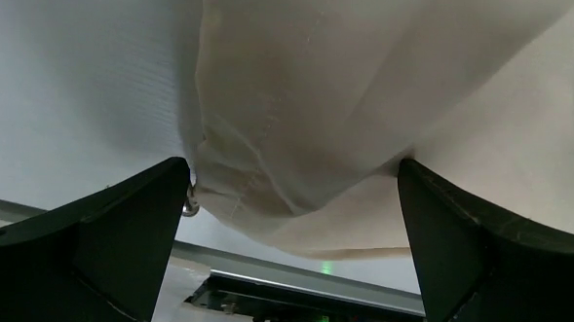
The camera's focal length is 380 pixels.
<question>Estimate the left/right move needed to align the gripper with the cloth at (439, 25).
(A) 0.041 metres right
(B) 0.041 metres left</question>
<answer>A</answer>
